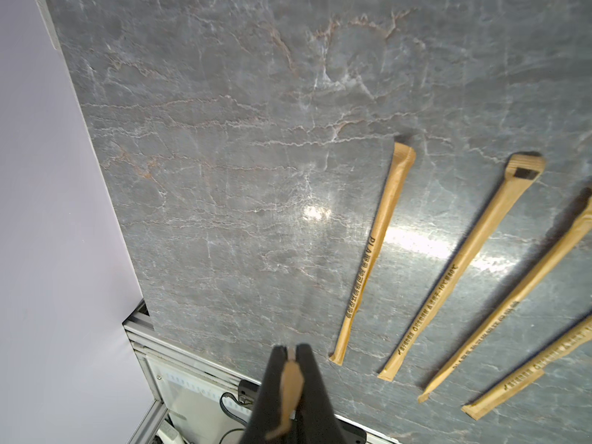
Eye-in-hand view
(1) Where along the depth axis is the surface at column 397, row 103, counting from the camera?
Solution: 14.3 cm
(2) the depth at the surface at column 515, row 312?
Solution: 19.2 cm
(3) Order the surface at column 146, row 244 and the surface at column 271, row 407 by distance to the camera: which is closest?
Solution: the surface at column 271, row 407
